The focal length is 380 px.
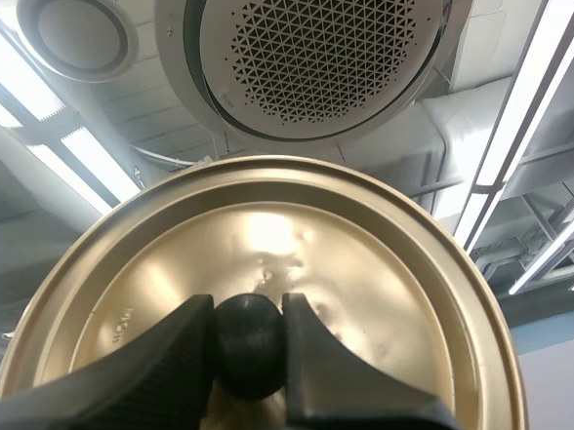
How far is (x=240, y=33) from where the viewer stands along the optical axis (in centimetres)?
104.3

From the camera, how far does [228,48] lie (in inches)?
42.39

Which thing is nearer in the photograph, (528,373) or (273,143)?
(528,373)

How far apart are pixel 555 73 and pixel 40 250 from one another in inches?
102.93

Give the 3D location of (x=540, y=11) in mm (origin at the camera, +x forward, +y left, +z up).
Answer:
(1212, -823, 664)

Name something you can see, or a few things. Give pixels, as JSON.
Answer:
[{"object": "gold lid", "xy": [266, 227]}]

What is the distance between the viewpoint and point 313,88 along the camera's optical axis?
125.6 cm

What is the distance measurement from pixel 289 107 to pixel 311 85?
117 mm

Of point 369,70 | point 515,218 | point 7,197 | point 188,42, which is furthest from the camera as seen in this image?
point 515,218

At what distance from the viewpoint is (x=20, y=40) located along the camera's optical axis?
1.024 meters

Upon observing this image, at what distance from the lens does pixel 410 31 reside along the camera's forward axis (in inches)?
45.26

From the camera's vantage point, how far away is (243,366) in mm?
111

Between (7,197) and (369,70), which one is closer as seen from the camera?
(369,70)

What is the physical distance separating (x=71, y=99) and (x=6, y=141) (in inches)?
19.88

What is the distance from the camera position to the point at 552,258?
3551mm

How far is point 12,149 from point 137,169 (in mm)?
580

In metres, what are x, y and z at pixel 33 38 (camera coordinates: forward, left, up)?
(0.999, 0.669, 0.467)

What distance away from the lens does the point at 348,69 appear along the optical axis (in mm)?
1220
